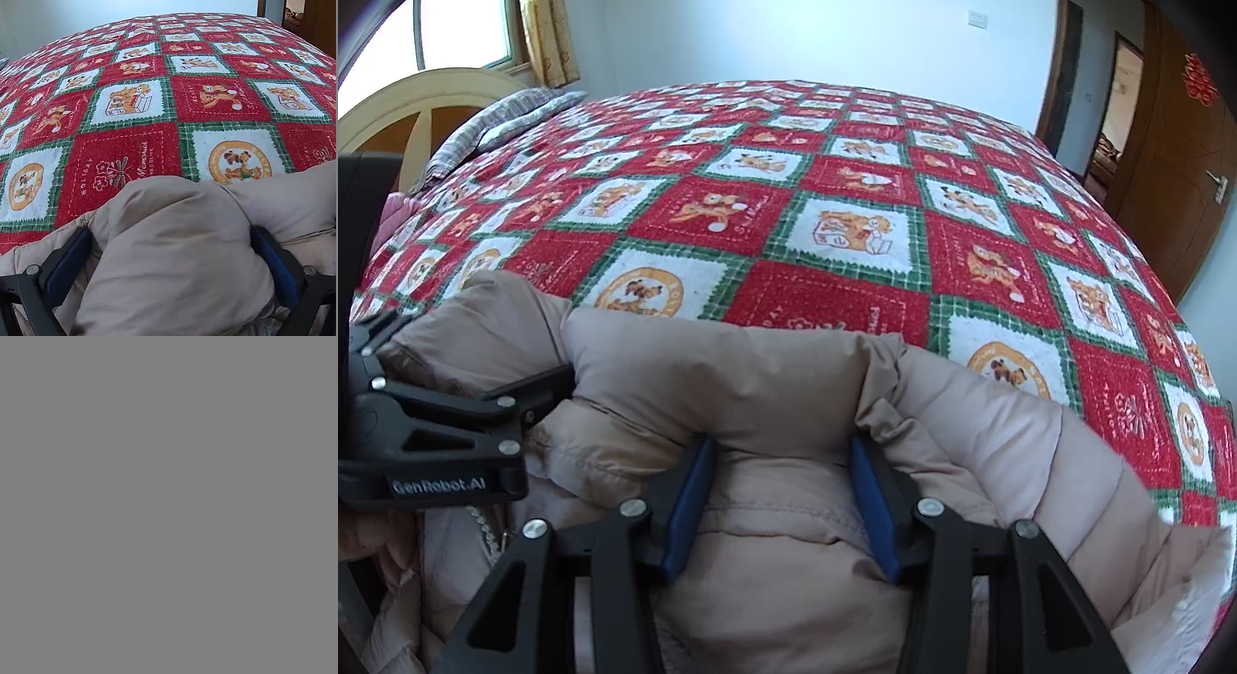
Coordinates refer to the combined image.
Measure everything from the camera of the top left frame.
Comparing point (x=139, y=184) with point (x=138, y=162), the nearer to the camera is point (x=139, y=184).
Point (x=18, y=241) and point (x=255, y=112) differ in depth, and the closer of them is point (x=18, y=241).
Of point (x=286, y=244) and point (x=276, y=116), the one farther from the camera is point (x=276, y=116).
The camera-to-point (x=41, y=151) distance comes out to 0.165 m.
